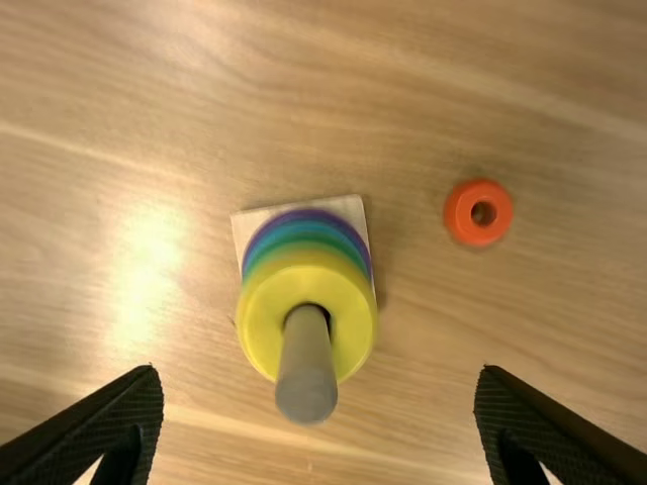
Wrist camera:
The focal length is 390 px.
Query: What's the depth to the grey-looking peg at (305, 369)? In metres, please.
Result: 0.090
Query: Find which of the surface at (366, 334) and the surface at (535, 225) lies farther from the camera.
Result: surface at (535, 225)
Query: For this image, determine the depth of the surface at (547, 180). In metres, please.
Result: 0.269
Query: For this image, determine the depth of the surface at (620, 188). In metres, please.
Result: 0.271
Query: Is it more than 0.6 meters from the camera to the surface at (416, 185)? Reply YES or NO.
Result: NO.
